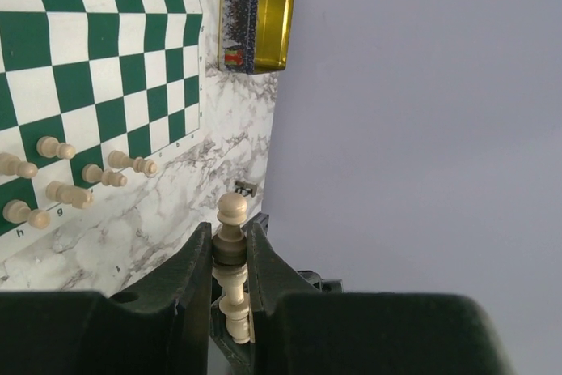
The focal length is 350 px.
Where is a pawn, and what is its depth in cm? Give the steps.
Position in the image: (19, 213)
Edge pixels: (3, 208), (49, 219)
Apparent size = √((49 − 3)² + (219 − 208)²) = 47 px
Actual size ≈ 3.4 cm
Depth = focal length × actual size / apparent size = 350 × 3.4 / 47 = 25.3 cm
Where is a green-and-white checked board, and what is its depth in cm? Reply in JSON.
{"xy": [64, 62], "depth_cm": 27.2}
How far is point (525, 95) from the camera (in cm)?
66.6
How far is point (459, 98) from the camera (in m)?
0.708
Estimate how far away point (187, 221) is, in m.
0.526
